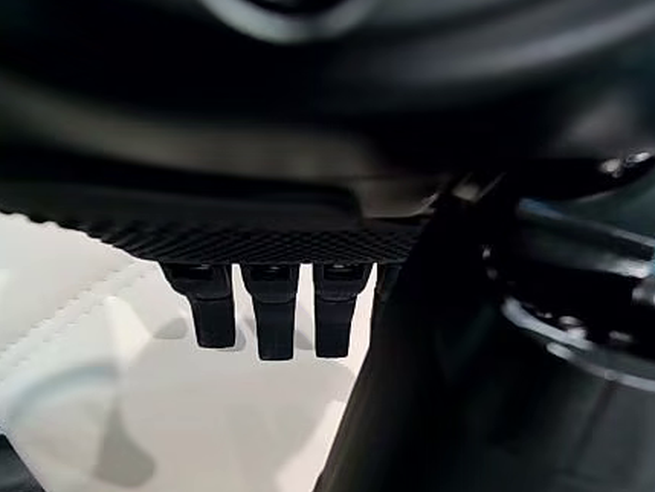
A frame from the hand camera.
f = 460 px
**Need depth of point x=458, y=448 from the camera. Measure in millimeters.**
55 millimeters

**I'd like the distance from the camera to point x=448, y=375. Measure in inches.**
2.2 inches

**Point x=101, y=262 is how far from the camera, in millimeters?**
215 millimeters

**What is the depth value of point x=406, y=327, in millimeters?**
63 millimeters

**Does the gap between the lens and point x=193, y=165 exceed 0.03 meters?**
yep

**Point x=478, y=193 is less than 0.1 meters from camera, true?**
yep

